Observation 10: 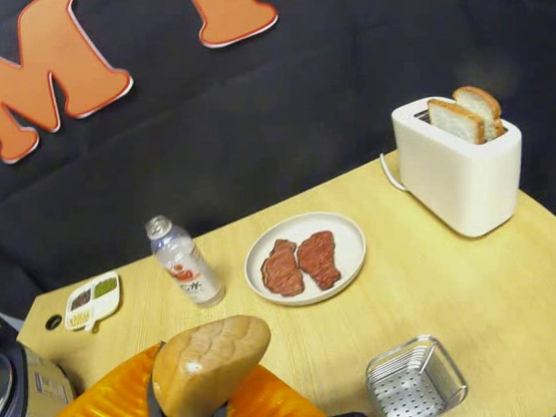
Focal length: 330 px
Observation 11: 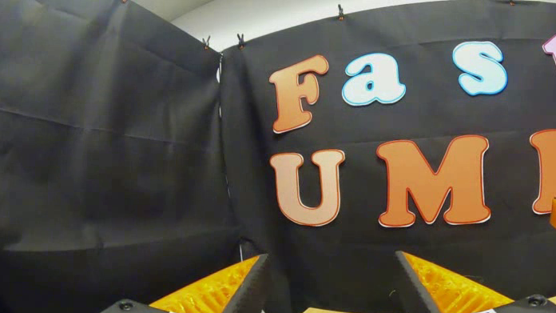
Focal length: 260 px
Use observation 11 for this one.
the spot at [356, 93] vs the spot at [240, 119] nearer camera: the spot at [356, 93]
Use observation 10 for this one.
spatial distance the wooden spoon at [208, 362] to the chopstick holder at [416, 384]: 0.30 meters
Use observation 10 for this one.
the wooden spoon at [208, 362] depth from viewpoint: 0.08 meters
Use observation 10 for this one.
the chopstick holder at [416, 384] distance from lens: 0.27 meters
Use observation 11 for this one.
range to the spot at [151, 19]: 0.90 meters
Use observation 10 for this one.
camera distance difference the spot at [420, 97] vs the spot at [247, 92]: 0.09 meters
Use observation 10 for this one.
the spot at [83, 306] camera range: 0.58 meters
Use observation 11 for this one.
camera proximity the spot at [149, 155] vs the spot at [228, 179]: the spot at [149, 155]
